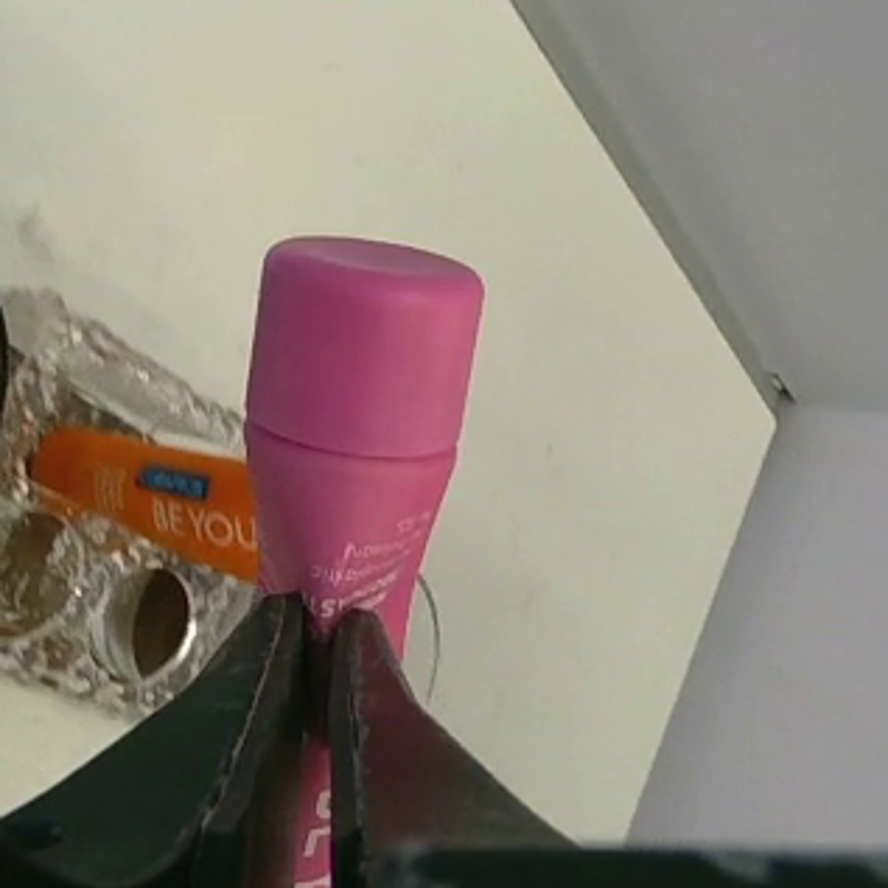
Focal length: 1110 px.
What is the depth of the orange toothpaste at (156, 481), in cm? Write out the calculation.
Physical size ≈ 2.7 cm
Edges: (140, 532), (168, 447)
Size in the image = √((168 - 140)² + (532 - 447)²) = 89 px
Distance = focal length × physical size / size in the image = 1110 × 2.7 / 89 = 33.7 cm
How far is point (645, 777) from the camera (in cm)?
81.6
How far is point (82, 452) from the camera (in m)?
0.320
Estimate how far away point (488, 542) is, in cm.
62.7
